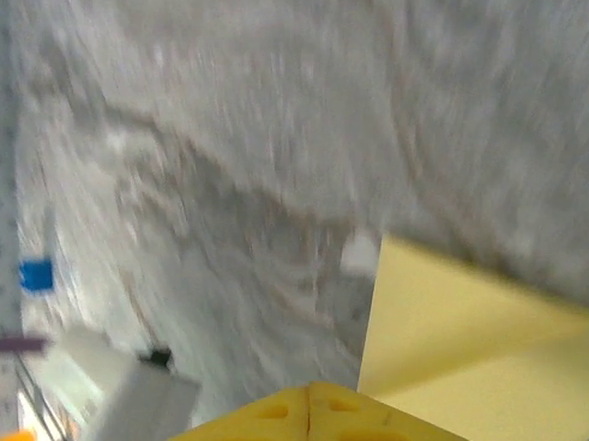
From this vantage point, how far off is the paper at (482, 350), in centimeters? approximately 13.5 cm
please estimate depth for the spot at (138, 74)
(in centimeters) approximately 29.3 cm
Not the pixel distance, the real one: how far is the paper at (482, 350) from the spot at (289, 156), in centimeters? approximately 10.5 cm
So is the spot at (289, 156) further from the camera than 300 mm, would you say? no
